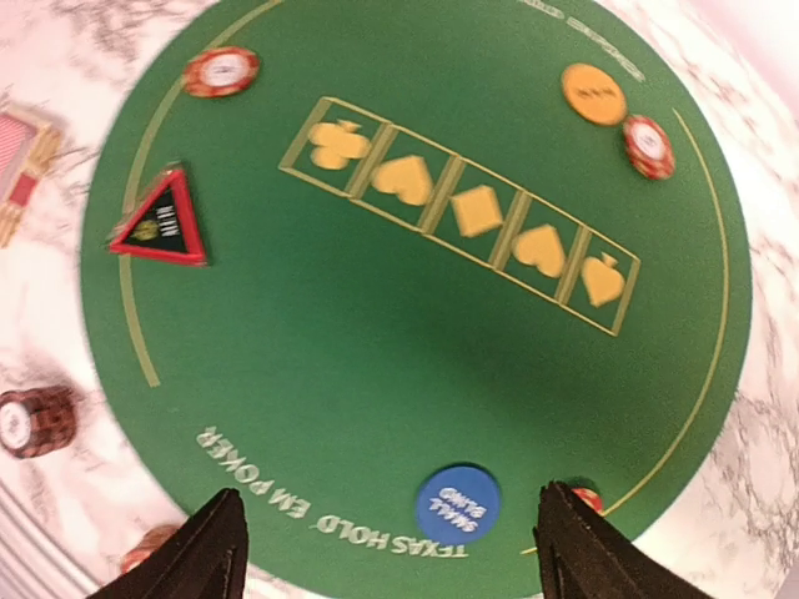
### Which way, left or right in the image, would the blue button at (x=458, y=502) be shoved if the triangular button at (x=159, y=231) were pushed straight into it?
right

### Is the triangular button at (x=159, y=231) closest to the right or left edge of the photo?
left

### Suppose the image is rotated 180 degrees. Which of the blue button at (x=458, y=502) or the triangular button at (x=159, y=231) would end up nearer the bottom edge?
the triangular button

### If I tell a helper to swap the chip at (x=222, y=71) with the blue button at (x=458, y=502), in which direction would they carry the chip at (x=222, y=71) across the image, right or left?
right

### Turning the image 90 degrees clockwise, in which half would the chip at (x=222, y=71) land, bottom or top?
top

